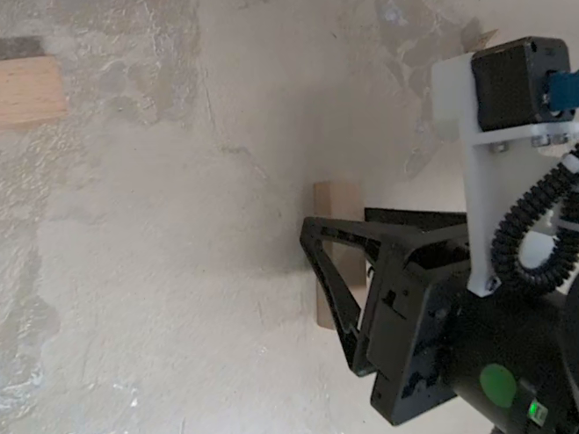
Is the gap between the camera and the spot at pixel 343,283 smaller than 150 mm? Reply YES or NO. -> NO
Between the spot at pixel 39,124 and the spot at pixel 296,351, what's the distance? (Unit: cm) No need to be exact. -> around 17 cm
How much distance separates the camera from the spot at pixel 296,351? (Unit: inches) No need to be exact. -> around 13 in
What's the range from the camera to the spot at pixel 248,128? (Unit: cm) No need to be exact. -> around 31 cm
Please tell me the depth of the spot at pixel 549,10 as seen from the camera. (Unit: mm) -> around 467 mm
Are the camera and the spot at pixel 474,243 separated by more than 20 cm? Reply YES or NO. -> YES
